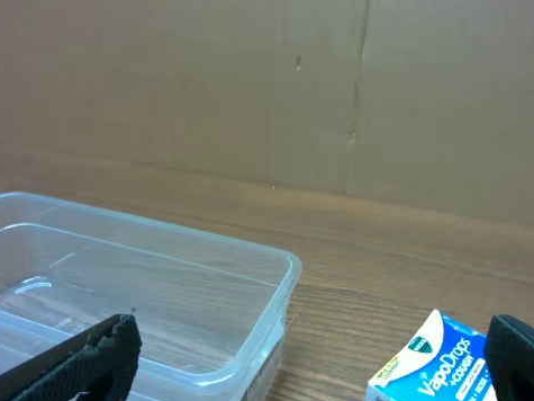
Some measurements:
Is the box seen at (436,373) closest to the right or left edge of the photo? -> right
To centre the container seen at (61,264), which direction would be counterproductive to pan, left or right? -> right
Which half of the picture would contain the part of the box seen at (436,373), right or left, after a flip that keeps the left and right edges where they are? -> right
